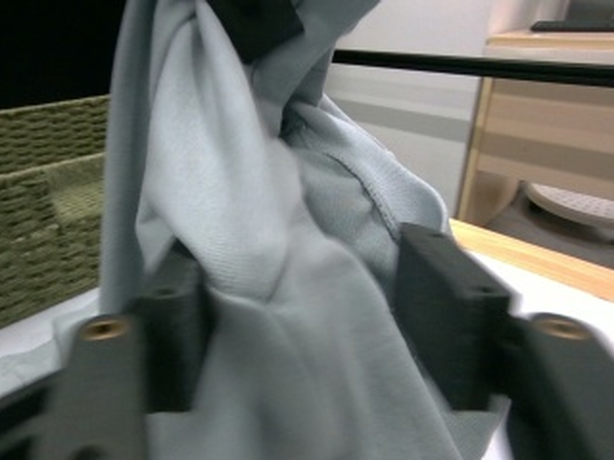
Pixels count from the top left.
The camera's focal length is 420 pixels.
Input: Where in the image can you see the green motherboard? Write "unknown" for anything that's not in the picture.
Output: unknown
Input: Compare the depth of the spot at (306, 25) and the spot at (588, 23). Which is farther?
Output: the spot at (588, 23)
Input: Looking at this photo, what's the depth of the spot at (601, 322)? Round it.
Output: 0.33 m
Input: Does this frame include the hanging garment?
Output: yes
